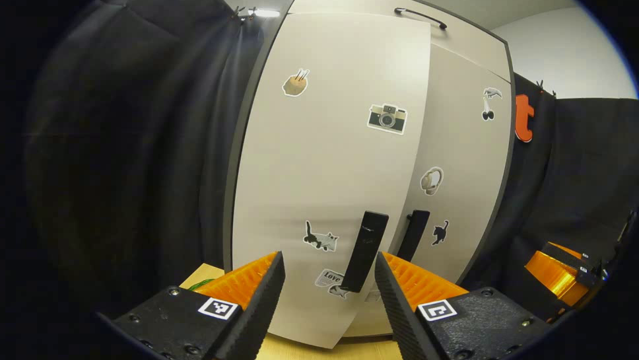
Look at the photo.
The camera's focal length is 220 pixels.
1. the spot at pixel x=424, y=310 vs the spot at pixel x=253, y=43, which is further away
The spot at pixel x=253, y=43 is further away.
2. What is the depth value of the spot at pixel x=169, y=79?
I'd estimate 439 millimetres.
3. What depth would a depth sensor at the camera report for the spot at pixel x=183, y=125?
It's roughly 541 millimetres from the lens.
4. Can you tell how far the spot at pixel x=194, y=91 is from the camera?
It's 537 millimetres away.
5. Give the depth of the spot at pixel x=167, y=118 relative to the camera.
Roughly 486 millimetres.
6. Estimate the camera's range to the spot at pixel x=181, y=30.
About 383 millimetres.
